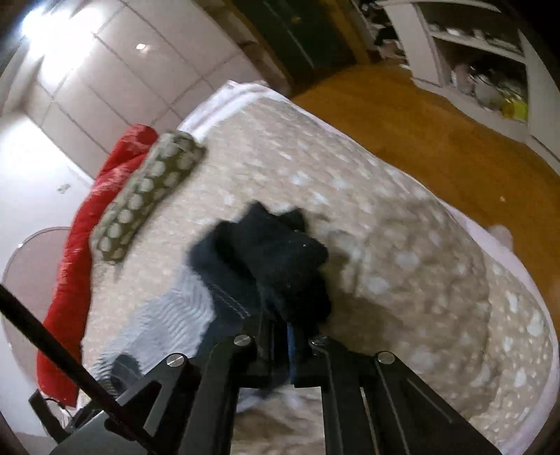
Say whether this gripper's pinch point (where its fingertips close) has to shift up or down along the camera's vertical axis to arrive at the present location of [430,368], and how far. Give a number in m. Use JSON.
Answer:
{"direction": "down", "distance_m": 0.034}

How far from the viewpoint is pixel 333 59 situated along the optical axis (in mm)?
2111

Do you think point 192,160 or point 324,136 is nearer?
point 324,136

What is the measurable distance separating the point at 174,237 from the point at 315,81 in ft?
8.251

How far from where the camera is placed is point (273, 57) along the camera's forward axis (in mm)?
1841

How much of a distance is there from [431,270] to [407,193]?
71 mm

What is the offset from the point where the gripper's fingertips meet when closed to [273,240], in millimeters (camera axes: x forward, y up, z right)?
(2, 36, -3)

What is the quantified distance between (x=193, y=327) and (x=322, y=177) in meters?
0.190

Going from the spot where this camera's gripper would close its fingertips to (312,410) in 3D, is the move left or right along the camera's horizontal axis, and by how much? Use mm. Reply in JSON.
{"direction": "right", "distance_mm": 22}

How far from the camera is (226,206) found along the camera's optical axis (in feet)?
0.863

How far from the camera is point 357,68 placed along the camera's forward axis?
163.9 cm

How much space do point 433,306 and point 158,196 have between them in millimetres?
527

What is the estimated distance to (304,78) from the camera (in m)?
2.156

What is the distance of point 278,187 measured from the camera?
226 millimetres

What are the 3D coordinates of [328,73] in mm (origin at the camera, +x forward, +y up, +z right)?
(1922, 1985, 623)

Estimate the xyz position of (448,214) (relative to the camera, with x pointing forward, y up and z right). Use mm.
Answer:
(126, 20, 134)

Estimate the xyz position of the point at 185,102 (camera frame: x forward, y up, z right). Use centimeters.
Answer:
(159.7, 131.1, -85.4)

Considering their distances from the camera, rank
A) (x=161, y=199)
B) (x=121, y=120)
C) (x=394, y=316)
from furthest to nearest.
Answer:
1. (x=121, y=120)
2. (x=161, y=199)
3. (x=394, y=316)

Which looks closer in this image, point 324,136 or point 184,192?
point 324,136

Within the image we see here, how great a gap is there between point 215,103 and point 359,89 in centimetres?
123.7

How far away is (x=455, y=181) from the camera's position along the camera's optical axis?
0.662 metres

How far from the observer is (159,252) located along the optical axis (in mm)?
341

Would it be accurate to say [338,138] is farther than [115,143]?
No

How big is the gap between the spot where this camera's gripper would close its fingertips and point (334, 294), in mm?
41

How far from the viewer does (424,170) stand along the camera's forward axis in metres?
0.780

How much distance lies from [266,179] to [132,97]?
7.190 ft

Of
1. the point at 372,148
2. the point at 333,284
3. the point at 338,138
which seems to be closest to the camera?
the point at 333,284
